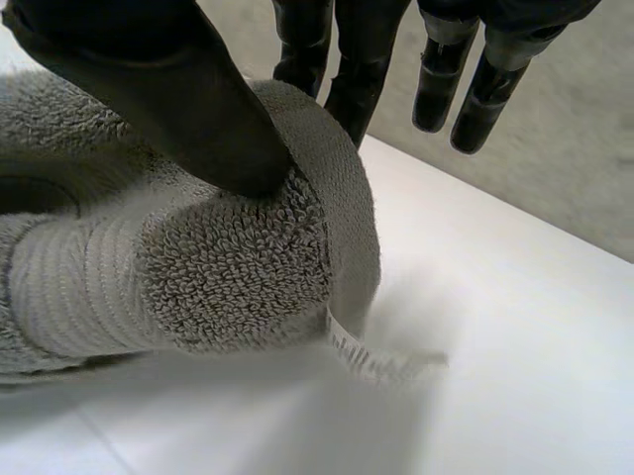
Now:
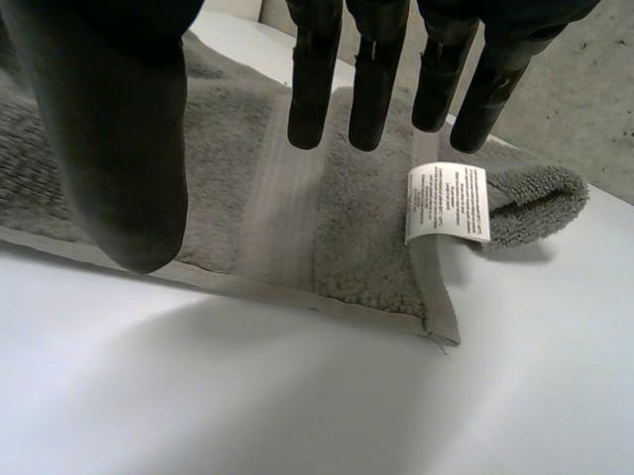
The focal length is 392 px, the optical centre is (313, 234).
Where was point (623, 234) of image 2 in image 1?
[450, 215]
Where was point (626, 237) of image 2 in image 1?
[451, 219]
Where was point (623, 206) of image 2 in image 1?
[458, 186]
